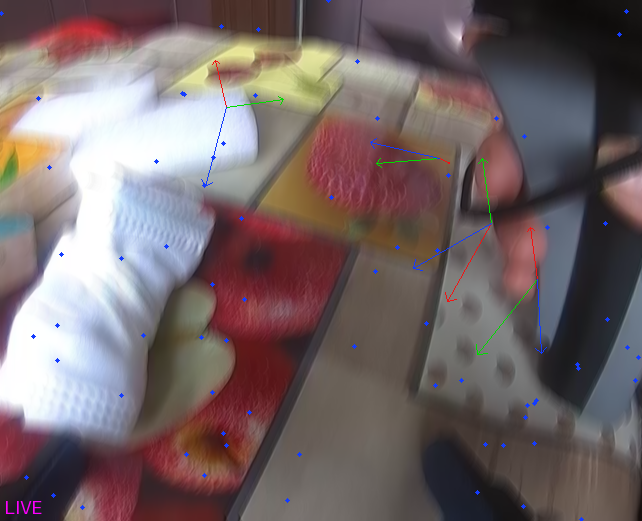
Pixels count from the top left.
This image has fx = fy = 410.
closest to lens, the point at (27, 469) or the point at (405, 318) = the point at (27, 469)
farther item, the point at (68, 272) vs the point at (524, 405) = the point at (524, 405)
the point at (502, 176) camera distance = 10 centimetres
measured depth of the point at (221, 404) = 11 centimetres
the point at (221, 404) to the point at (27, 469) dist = 6 centimetres
